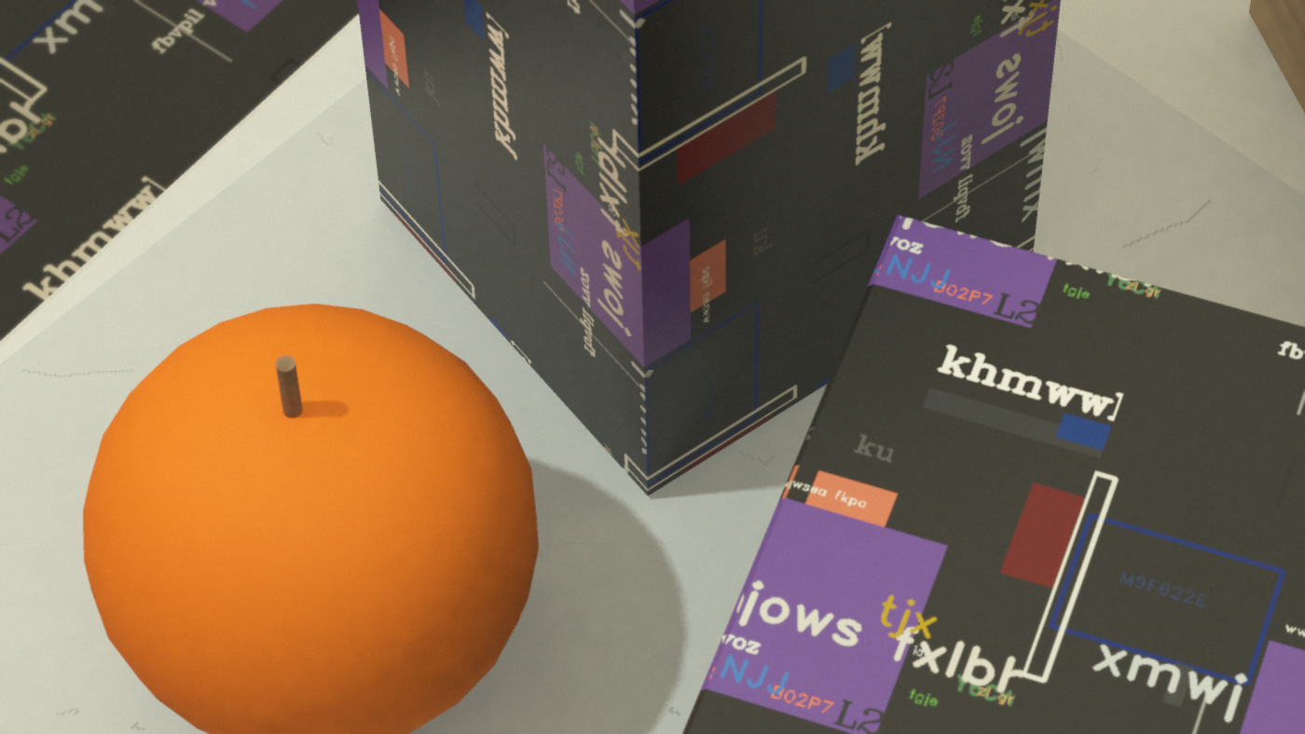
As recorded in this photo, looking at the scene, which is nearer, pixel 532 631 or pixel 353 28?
pixel 532 631

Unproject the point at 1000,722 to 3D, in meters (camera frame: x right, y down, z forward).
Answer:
(0.040, 0.041, 0.443)

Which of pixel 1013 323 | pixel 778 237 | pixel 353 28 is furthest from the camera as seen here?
pixel 353 28

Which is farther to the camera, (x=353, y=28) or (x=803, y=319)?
(x=353, y=28)

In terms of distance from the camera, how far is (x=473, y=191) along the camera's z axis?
0.54m

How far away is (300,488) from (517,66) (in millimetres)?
63

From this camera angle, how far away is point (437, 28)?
51.5cm

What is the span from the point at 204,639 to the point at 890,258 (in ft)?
0.32

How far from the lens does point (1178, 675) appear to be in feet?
1.46

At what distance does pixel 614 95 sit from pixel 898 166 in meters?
0.06

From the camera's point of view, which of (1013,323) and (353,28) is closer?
(1013,323)

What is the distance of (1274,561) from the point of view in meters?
0.46

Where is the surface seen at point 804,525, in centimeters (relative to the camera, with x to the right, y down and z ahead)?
(1.8, 1.9, 45.9)

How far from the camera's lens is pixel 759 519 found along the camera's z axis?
54.0cm

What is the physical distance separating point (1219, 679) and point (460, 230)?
151 mm

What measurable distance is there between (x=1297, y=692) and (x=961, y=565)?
0.04 meters

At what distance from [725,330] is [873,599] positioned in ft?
0.26

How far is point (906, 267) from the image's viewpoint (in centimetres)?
48.1

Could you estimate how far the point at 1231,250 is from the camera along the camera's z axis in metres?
0.57

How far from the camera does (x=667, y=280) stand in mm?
504

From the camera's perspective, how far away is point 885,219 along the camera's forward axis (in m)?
0.53

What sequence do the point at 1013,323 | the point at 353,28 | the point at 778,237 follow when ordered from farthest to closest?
1. the point at 353,28
2. the point at 778,237
3. the point at 1013,323

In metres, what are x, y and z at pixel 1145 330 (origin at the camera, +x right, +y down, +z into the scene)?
(0.061, -0.005, 0.475)
